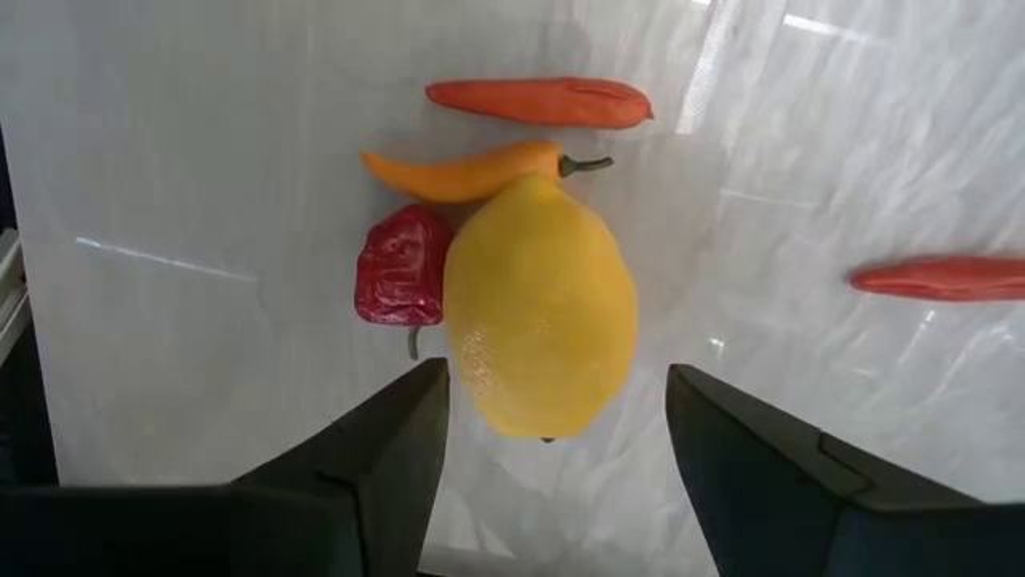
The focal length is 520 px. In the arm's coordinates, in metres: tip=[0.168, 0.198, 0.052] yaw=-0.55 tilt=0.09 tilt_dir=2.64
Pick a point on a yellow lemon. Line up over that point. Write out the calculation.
Yellow lemon: pixel (540, 313)
Where the gripper would land: (563, 378)
Offset right in the picture ~ -0.006 m
Offset up in the picture ~ 0.014 m
Picture right, in the arm's axes = (cos(yaw), sin(yaw)) = (cos(-0.55), sin(-0.55)) = (0.853, -0.523)
Picture up, in the arm's axes = (-sin(yaw), cos(yaw)) = (0.523, 0.853)
Move = offset right * picture right + offset up * picture up = -0.006 * (0.853, -0.523) + 0.014 * (0.523, 0.853) = (0.002, 0.015) m
Goal = tip + move = (0.168, 0.198) + (0.002, 0.015) = (0.170, 0.213) m
Distance to move = sqrt(0.002**2 + 0.015**2) = 0.015 m
Lined up to begin with (within 0.02 m)? 0.015 < 0.02, so yes
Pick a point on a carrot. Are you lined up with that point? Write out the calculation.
Carrot: pixel (537, 100)
Where the gripper would land: (563, 378)
Offset right in the picture ~ -0.009 m
Offset up in the picture ~ 0.055 m
Picture right, in the arm's axes = (cos(yaw), sin(yaw)) = (cos(-0.55), sin(-0.55)) = (0.853, -0.523)
Picture up, in the arm's axes = (-sin(yaw), cos(yaw)) = (0.523, 0.853)
Move = offset right * picture right + offset up * picture up = -0.009 * (0.853, -0.523) + 0.055 * (0.523, 0.853) = (0.021, 0.052) m
Goal = tip + move = (0.168, 0.198) + (0.021, 0.052) = (0.189, 0.250) m
Distance to move = sqrt(0.021**2 + 0.052**2) = 0.056 m
Lined up (within 0.02 m)? 0.056 >= 0.02, so no
